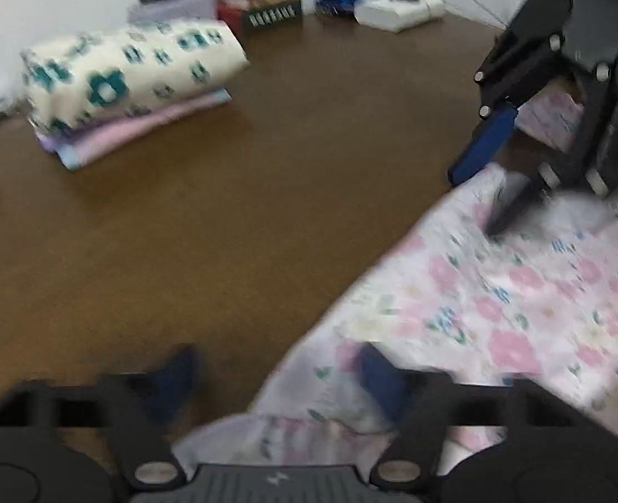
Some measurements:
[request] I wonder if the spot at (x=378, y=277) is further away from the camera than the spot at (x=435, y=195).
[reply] no
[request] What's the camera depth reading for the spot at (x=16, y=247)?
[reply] Roughly 22.6 cm.
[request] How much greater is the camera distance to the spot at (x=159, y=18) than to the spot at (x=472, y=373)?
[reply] It's 26.5 cm farther away.
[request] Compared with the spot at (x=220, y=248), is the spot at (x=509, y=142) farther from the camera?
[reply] yes
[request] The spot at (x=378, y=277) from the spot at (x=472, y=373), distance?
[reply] 6.0 cm
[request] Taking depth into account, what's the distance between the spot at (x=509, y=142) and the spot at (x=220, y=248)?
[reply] ~23.4 cm
